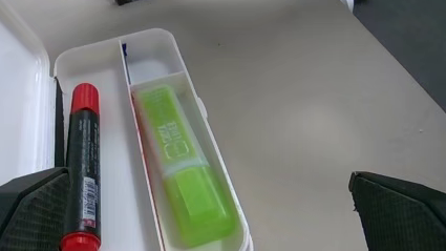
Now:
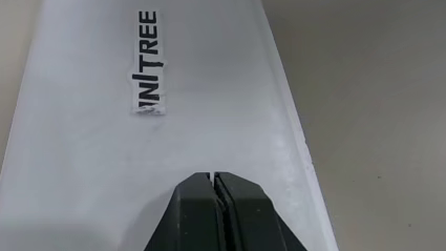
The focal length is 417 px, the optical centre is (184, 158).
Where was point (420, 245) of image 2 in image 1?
[287, 180]
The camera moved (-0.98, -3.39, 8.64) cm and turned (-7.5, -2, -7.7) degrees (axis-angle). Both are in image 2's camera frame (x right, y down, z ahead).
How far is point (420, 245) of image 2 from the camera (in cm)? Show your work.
Match in image 1: (287, 180)
Lens distortion: small
With the camera's turn undone = (287, 180) rotated by (7.5, 2, 7.7) degrees = (302, 140)
Parallax in x = 302 - 420 = -118 px
Pixels from centre = 302 - 184 = 118 px
Depth = (focal length × move right - pixels from centre × move ahead) / parallax = (417 × (-0.98) - 118 × 8.64) / (-118) = (-408.66 - 1019.52) / (-118) = -1428.18 / (-118) = 12.1 cm
